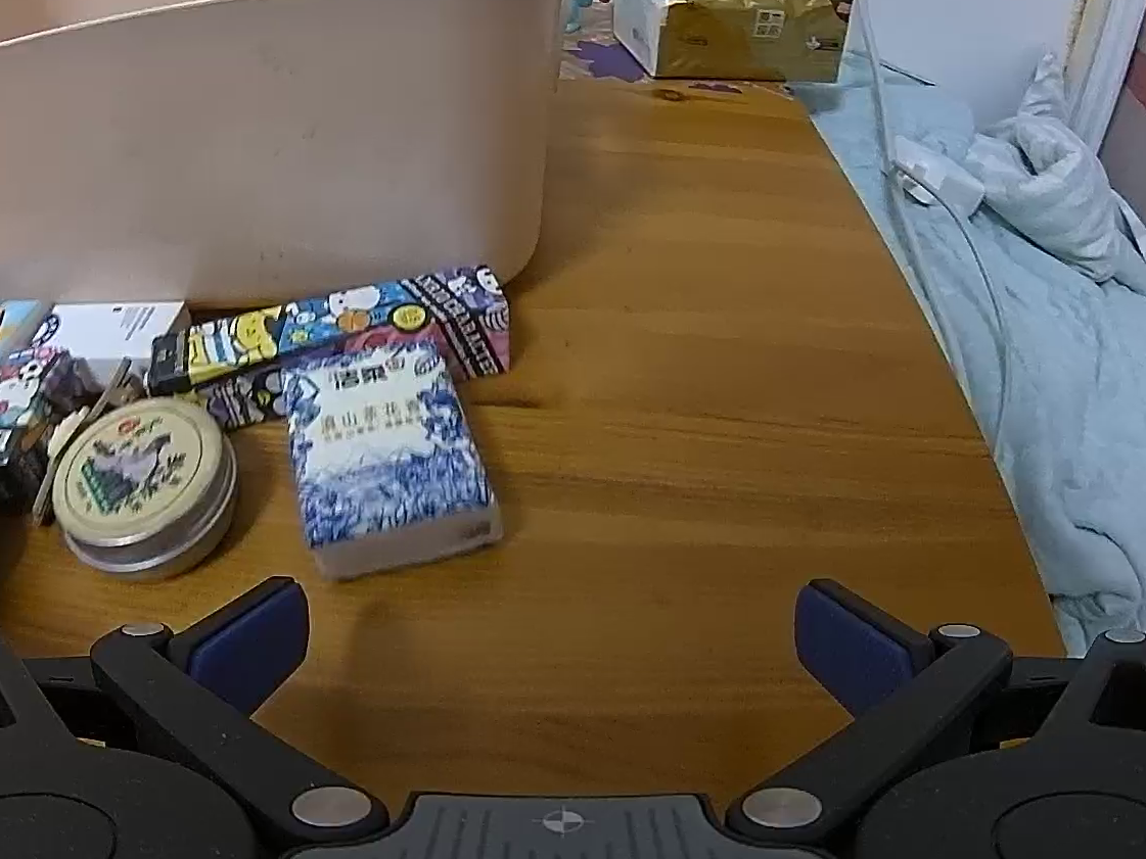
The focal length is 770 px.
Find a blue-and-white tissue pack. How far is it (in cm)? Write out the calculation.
Position in the image: (390, 472)
Edge pixels: (296, 475), (471, 438)
Size in pixels = sqrt((471 - 296)^2 + (475 - 438)^2) = 179 px
Physical size: about 4.5 cm
Depth = focal length * physical size / size in pixels = 770 * 4.5 / 179 = 19.4 cm
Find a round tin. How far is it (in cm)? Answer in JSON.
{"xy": [145, 490], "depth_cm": 17.3}
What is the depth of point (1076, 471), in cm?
34.2
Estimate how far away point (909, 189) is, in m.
0.45
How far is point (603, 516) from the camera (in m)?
0.20
